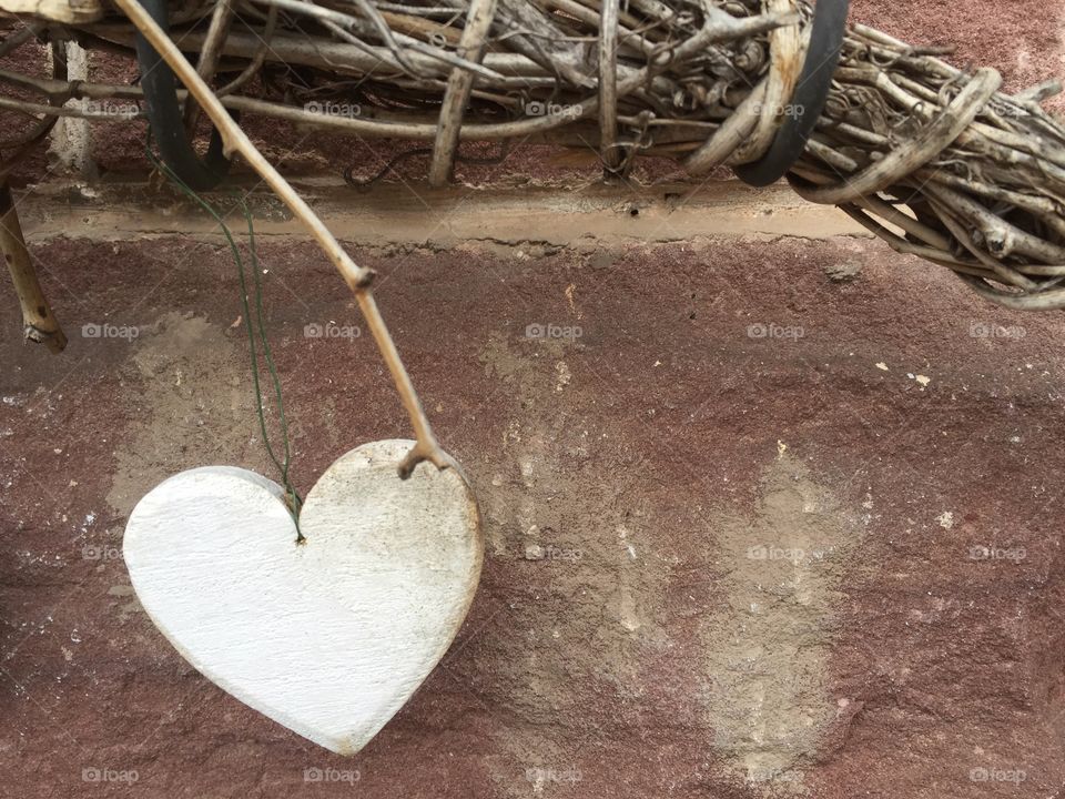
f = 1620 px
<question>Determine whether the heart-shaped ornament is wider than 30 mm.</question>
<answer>Yep.</answer>
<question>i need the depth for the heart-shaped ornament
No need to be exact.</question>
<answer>Roughly 360 mm.</answer>
